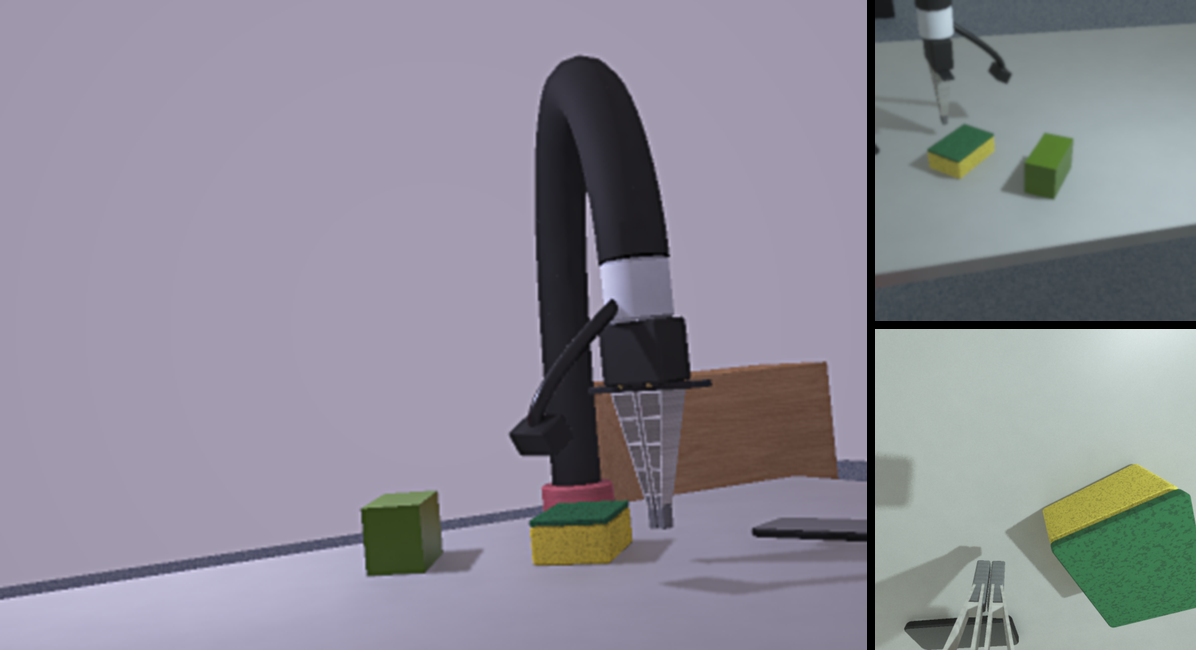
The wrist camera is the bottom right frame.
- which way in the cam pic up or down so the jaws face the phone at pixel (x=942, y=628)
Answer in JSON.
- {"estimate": "down"}
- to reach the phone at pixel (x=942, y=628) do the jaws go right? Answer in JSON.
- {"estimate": false}
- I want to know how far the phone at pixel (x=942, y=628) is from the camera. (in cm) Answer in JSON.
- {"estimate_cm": 21.5}
